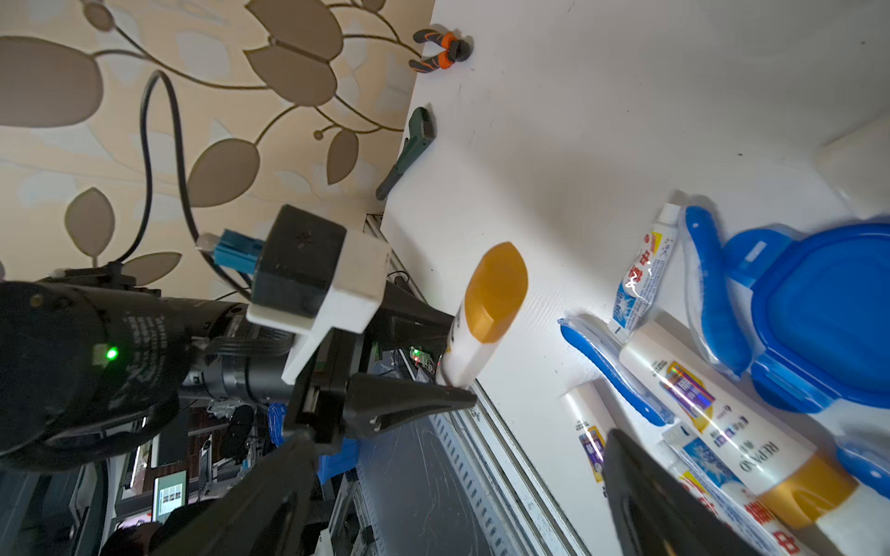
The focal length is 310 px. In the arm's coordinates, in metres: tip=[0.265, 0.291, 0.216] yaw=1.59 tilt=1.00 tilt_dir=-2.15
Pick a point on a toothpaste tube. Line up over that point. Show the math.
Toothpaste tube: pixel (635, 298)
Going straight down, the gripper lands at: (676, 359)
Offset right in the image ≈ -0.030 m
Offset up in the image ≈ 0.038 m
Image right, in the arm's axes = (cos(yaw), sin(yaw)) = (cos(1.59), sin(1.59)) = (-0.019, 1.000)
Image up, in the arm's axes = (-sin(yaw), cos(yaw)) = (-1.000, -0.019)
Move = offset right × image right + offset up × image up = -0.030 × (-0.019, 1.000) + 0.038 × (-1.000, -0.019) = (-0.037, -0.031) m
Goal = tip + move = (0.265, 0.291) + (-0.037, -0.031) = (0.228, 0.260) m
Distance to move = √((-0.037)² + (-0.031)²) = 0.048 m
Lined up already (within 0.02 m)? 0.048 ≥ 0.02, so no
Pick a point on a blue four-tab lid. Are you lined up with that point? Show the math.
Blue four-tab lid: pixel (817, 281)
Going straight down, the gripper lands at: (676, 359)
Offset right in the image ≈ 0.063 m
Offset up in the image ≈ 0.051 m
Image right, in the arm's axes = (cos(yaw), sin(yaw)) = (cos(1.59), sin(1.59)) = (-0.019, 1.000)
Image up, in the arm's axes = (-sin(yaw), cos(yaw)) = (-1.000, -0.019)
Move = offset right × image right + offset up × image up = 0.063 × (-0.019, 1.000) + 0.051 × (-1.000, -0.019) = (-0.052, 0.062) m
Goal = tip + move = (0.265, 0.291) + (-0.052, 0.062) = (0.213, 0.353) m
Distance to move = √((-0.052)² + 0.062²) = 0.081 m
Lined up (within 0.02 m)? 0.081 ≥ 0.02, so no
